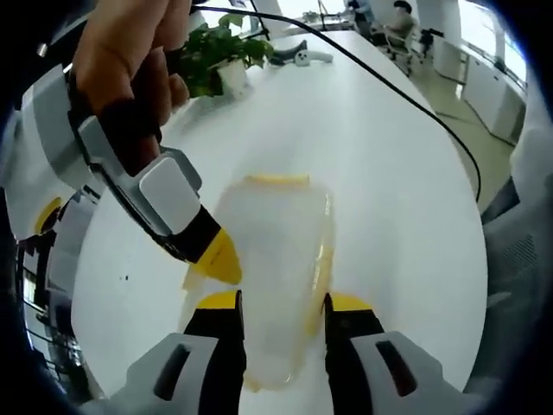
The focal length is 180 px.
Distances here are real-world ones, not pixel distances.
Distance (the point at 256,200, the point at 430,277) ... 24 cm
farthest of the point at 257,134 and the point at 217,254 ... The point at 257,134
the point at 363,90 to the point at 358,328 dist ... 45 cm
the point at 257,134 to the point at 199,119 straight line ... 27 cm
range to the point at 199,119 ... 47 cm
the point at 430,277 camera range ... 14 cm
